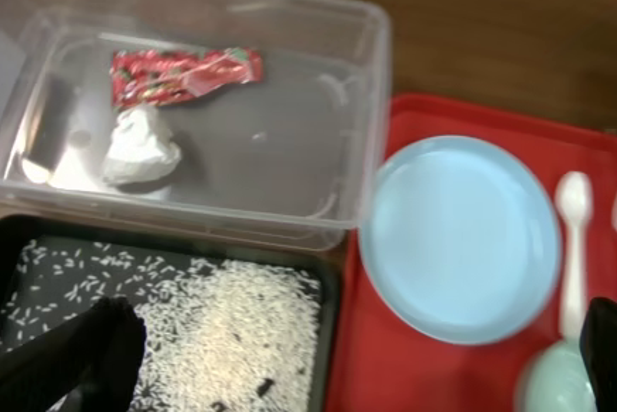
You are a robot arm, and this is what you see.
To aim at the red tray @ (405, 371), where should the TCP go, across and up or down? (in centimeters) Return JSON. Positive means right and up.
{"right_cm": 3.5, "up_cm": -25.7}
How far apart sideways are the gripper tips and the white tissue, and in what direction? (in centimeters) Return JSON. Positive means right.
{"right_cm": -17.1}
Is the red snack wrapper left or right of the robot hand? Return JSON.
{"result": "left"}
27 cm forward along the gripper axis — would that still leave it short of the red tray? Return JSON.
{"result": false}
